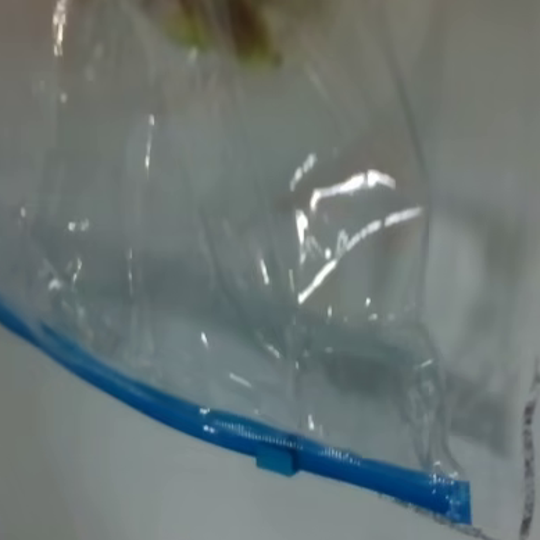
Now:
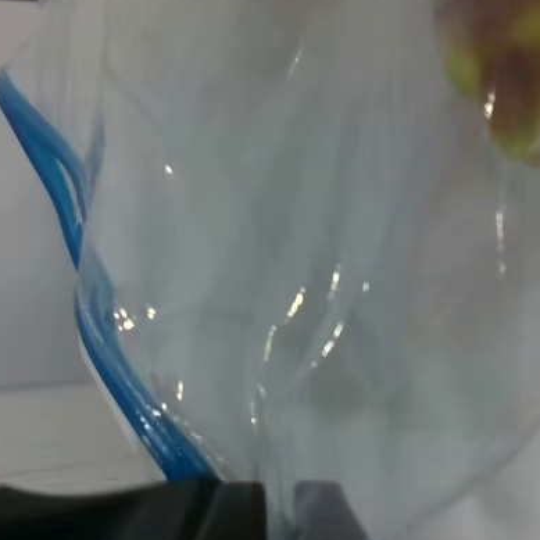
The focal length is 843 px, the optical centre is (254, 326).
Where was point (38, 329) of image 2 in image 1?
out of view
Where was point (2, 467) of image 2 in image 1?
out of view
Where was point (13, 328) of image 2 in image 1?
out of view
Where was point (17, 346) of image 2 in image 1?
out of view
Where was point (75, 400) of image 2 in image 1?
out of view
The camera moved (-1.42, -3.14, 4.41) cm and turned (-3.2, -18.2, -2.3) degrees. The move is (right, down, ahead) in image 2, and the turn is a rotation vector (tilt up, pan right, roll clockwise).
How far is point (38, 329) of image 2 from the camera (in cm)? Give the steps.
Match in image 1: out of view, so can't triangulate
Depth by eye ≈ 103.1 cm
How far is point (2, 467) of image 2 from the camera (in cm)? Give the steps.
Match in image 1: out of view, so can't triangulate
Depth by eye ≈ 127.5 cm
